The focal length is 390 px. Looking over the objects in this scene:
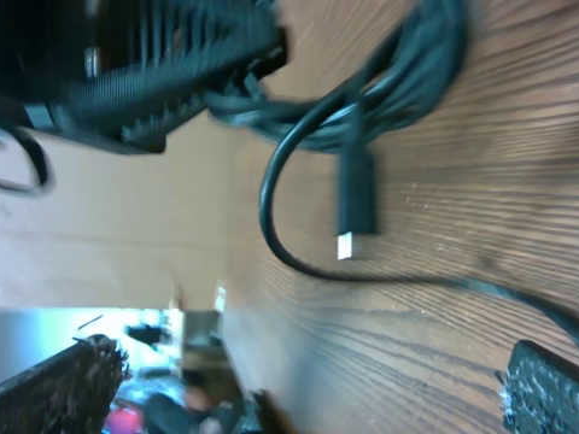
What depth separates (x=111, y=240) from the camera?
2.745ft

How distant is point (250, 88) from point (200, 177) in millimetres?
763

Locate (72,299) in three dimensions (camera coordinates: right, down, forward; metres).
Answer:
(-0.439, 0.168, 0.830)

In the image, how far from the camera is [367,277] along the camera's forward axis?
0.30 metres

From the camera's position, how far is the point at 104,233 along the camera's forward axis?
83.1cm

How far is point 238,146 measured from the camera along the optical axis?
2.886 ft

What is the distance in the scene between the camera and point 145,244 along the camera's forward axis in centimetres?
85.8

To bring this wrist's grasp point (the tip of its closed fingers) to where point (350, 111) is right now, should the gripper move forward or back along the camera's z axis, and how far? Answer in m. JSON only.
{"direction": "forward", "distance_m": 0.027}

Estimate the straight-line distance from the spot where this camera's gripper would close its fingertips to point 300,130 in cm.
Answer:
7.1

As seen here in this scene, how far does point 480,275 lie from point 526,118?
3.11 inches

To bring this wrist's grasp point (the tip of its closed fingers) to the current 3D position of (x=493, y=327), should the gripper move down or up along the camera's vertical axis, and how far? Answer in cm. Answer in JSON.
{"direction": "down", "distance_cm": 1.9}

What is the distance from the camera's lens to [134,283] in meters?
0.86

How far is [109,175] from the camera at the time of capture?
2.693ft

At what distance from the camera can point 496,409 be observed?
0.18 metres

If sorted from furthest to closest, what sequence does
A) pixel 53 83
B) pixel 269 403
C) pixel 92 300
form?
pixel 92 300, pixel 269 403, pixel 53 83

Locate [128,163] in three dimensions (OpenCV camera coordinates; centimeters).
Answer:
(-32.9, -11.1, 82.9)

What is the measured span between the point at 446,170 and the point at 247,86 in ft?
0.44

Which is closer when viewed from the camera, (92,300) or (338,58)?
(338,58)

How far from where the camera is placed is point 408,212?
0.838ft

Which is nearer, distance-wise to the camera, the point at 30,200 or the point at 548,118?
the point at 548,118

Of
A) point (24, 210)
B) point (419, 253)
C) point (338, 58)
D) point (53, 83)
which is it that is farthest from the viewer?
point (24, 210)

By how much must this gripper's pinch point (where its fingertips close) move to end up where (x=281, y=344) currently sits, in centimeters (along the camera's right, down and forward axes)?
(-1.6, 12.4, 39.4)

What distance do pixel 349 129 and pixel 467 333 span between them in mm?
137

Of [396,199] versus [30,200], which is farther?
[30,200]

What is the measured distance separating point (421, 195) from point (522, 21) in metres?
0.11

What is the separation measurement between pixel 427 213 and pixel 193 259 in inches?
28.72

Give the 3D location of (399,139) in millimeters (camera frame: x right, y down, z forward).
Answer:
(78, -55, 272)
